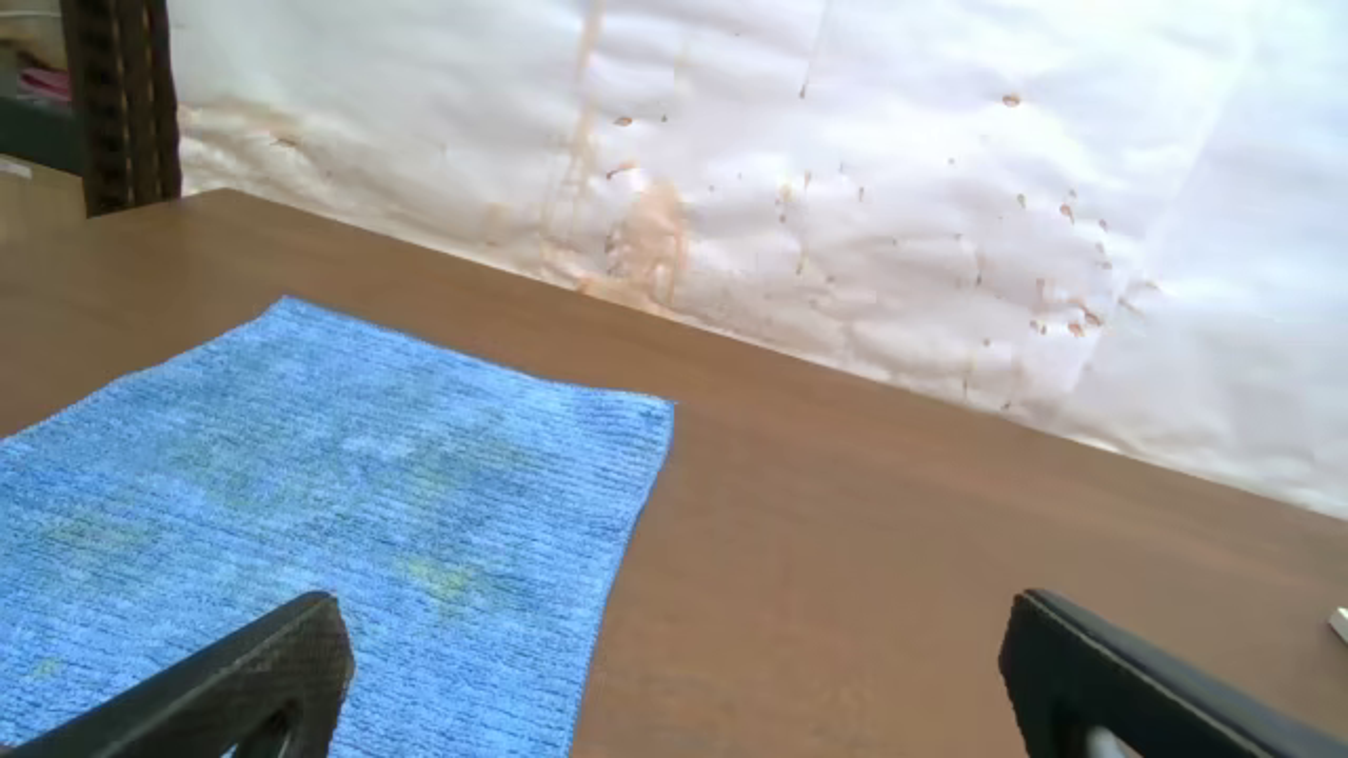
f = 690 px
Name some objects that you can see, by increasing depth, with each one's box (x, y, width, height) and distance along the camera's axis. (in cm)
1. blue towel: [0, 299, 672, 457]; 34.5 cm
2. white plastic sheet: [171, 0, 1177, 516]; 53.4 cm

